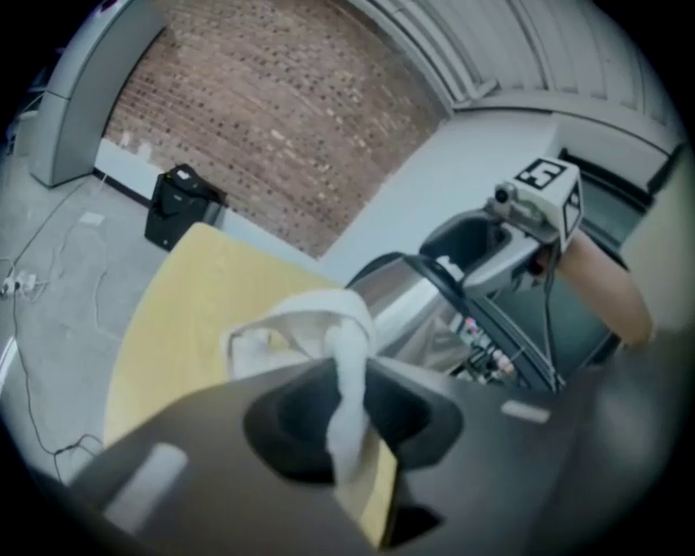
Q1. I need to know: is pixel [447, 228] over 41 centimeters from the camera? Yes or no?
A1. No.

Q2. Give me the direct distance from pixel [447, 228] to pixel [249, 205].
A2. 155 centimeters.

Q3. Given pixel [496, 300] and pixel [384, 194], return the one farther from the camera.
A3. Pixel [384, 194].

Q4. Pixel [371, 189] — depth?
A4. 149 centimeters.

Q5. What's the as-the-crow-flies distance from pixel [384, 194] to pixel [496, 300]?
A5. 130 centimeters.

